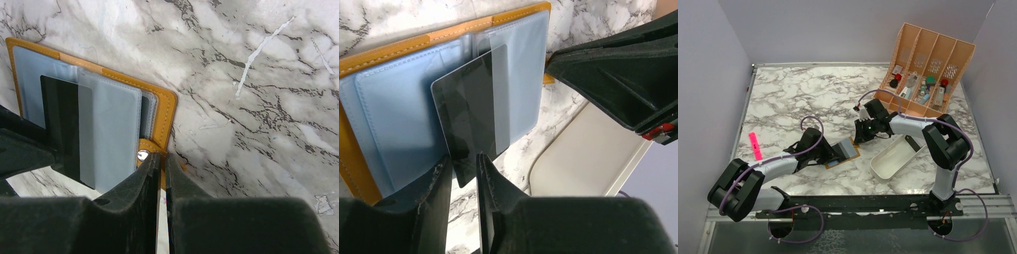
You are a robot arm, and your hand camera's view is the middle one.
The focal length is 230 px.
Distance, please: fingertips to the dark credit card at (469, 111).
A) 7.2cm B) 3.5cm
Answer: B
